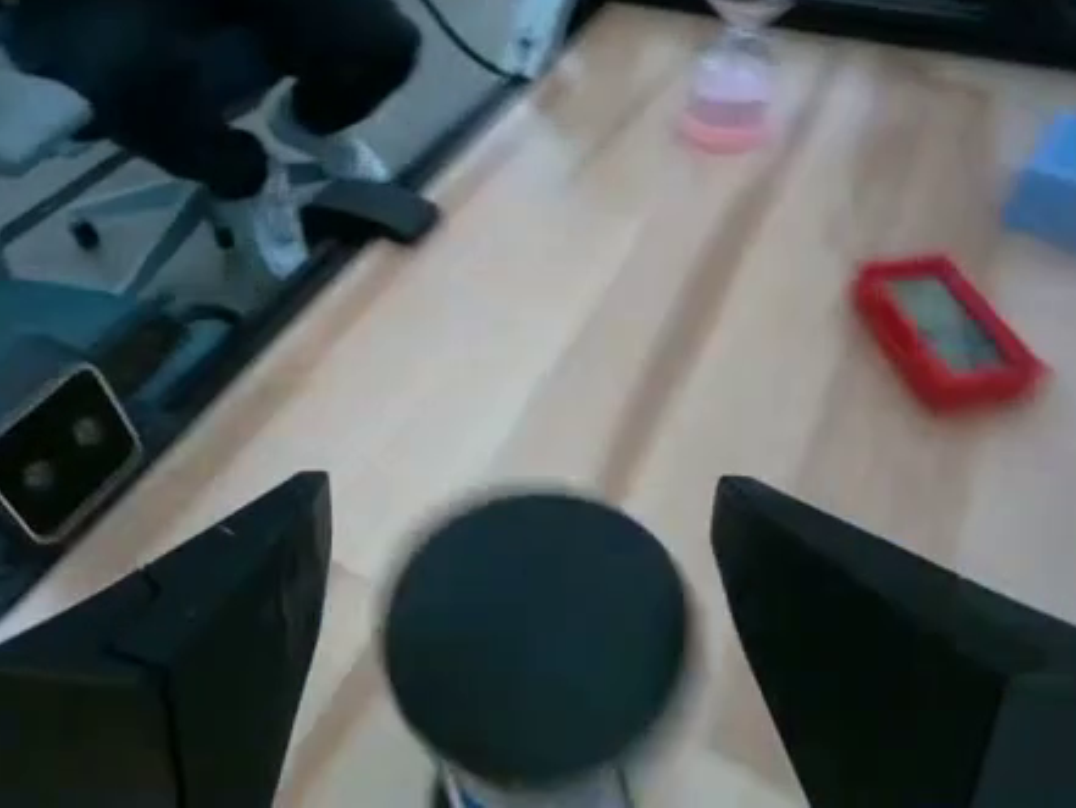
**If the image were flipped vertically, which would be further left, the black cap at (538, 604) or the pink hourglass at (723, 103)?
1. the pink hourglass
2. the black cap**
2.

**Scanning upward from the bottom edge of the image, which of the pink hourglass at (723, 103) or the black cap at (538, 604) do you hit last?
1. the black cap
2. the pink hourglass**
2.

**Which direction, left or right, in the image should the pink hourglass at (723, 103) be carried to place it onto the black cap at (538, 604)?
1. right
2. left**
2.

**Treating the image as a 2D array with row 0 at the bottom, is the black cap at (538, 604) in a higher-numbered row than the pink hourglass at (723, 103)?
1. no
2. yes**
1.

